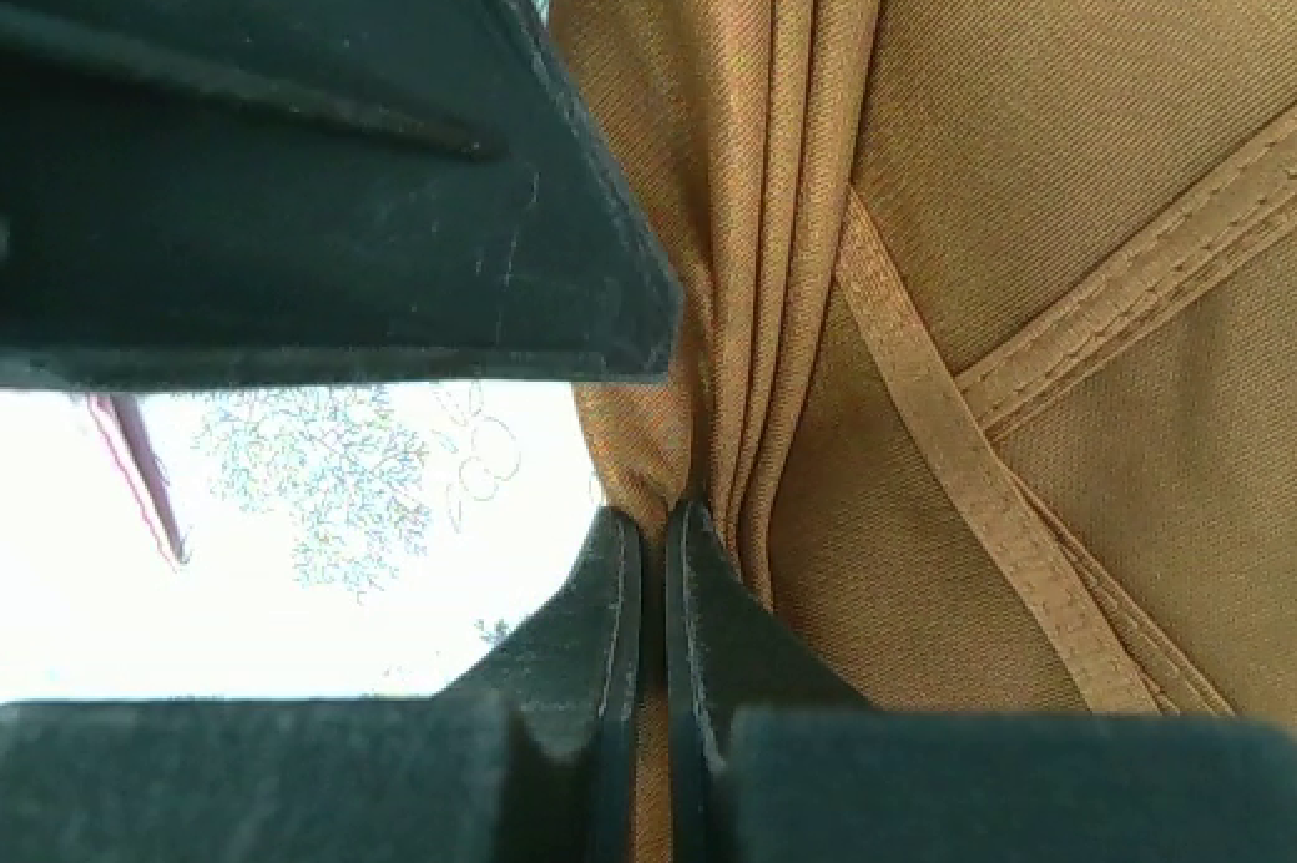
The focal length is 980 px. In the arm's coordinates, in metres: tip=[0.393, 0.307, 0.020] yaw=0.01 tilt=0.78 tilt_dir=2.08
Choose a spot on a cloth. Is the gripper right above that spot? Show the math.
Cloth: at (1031, 118)
Spot straight below the gripper: (684, 512)
Offset right in the image: about 0.049 m
Offset up in the image: about 0.060 m
Image right, in the arm's axes = (cos(yaw), sin(yaw)) = (cos(0.01), sin(0.01)) = (1.000, 0.010)
Image up, in the arm's axes = (-sin(yaw), cos(yaw)) = (-0.010, 1.000)
Move = offset right * image right + offset up * image up = 0.049 * (1.000, 0.010) + 0.060 * (-0.010, 1.000) = (0.048, 0.060) m
New position = tip + move = (0.393, 0.307) + (0.048, 0.060) = (0.441, 0.367) m
Distance to move = sqrt(0.048^2 + 0.060^2) = 0.077 m
Lined up (within 0.02 m)? 0.077 >= 0.02, so no
